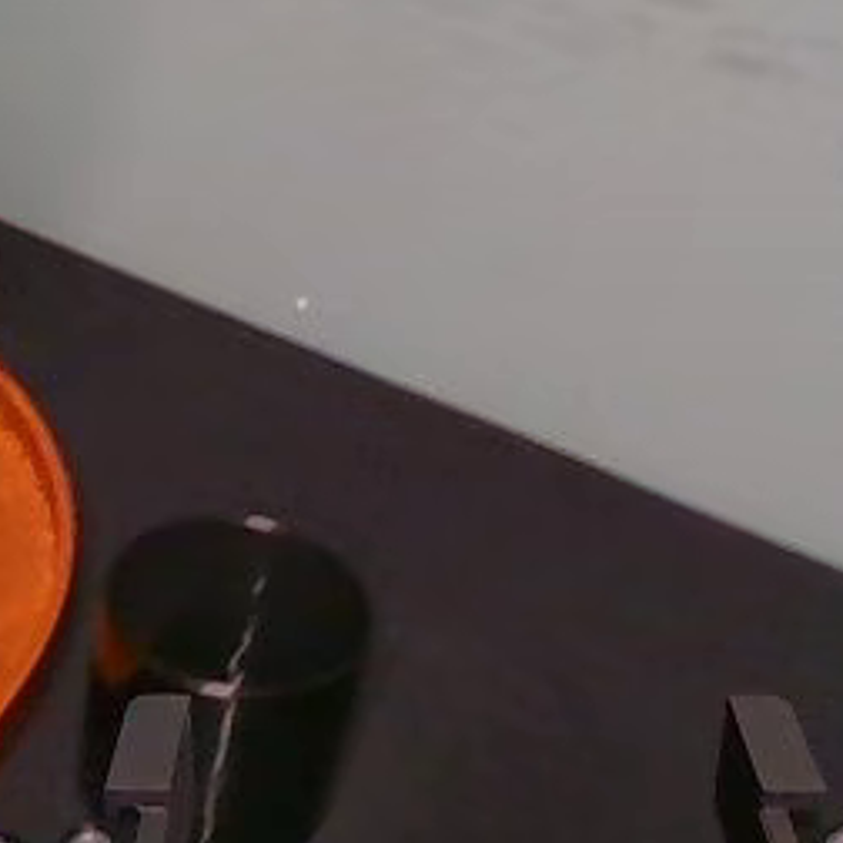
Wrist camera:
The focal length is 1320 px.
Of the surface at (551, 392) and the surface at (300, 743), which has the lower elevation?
It's the surface at (551, 392).

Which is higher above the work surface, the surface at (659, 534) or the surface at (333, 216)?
It's the surface at (333, 216).

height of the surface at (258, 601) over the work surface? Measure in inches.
Its height is 1.4 inches.

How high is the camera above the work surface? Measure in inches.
It's 10.1 inches up.

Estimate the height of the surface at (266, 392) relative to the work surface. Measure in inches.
Its height is 0.0 inches.

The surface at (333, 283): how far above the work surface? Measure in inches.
It's 1.0 inches up.

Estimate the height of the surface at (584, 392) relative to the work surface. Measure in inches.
It's 0.8 inches up.

